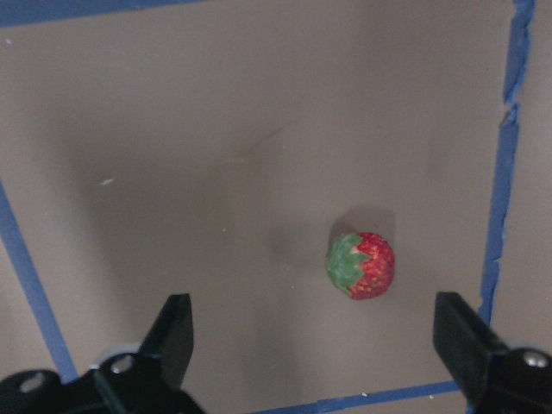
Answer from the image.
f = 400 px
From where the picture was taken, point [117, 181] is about 18.2 centimeters away.
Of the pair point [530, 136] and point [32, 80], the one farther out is point [530, 136].
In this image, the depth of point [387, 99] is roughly 17.8 centimeters.
